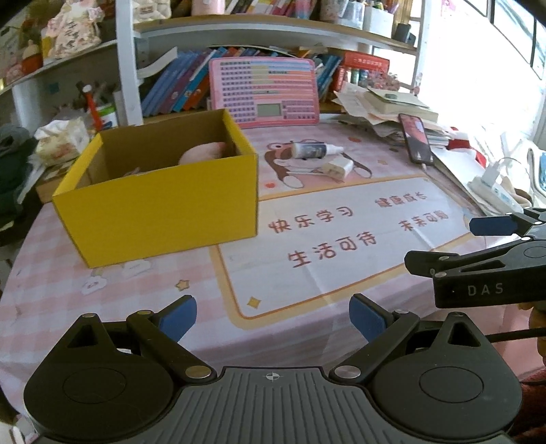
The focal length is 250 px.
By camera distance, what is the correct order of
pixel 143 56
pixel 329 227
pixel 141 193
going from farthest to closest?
pixel 143 56
pixel 329 227
pixel 141 193

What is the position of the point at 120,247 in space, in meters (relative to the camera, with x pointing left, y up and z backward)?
(0.189, -0.014, -0.275)

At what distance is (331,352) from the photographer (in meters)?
0.279

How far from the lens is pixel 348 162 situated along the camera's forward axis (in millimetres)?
475

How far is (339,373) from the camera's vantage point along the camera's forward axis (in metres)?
0.059

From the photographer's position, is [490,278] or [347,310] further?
[347,310]

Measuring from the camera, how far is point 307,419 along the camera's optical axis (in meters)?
0.044

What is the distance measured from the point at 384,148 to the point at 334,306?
52.7 cm

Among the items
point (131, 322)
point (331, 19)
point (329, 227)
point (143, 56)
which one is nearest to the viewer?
point (131, 322)

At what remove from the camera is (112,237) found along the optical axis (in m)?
0.261

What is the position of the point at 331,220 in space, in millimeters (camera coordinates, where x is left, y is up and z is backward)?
(-85, 24, -375)

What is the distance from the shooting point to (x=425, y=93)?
1.087 meters

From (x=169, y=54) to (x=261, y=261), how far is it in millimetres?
610

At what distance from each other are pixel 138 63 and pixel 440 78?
5.029 feet

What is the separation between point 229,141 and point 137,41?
680mm

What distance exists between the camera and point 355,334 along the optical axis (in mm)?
277

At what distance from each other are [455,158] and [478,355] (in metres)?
0.793

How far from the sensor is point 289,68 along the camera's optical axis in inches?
25.03

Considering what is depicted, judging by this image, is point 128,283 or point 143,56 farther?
point 143,56

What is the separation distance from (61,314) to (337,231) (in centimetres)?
39.1

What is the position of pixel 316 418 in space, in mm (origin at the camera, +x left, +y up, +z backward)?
(-9, -39, -44)

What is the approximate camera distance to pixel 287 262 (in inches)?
12.21
